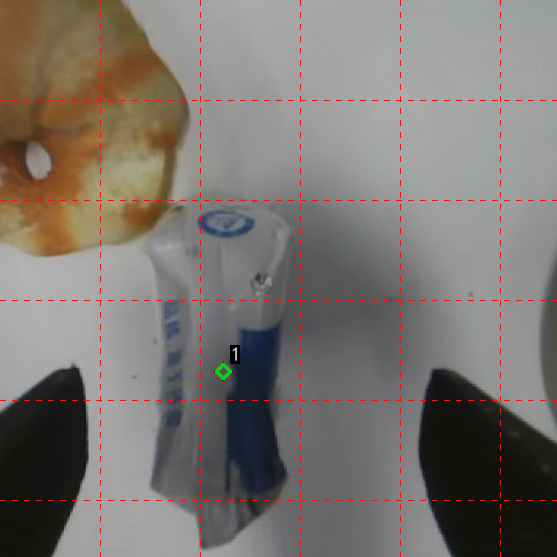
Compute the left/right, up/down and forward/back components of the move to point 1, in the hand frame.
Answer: Move 7 mm left, 2 mm up and 14 mm forward.
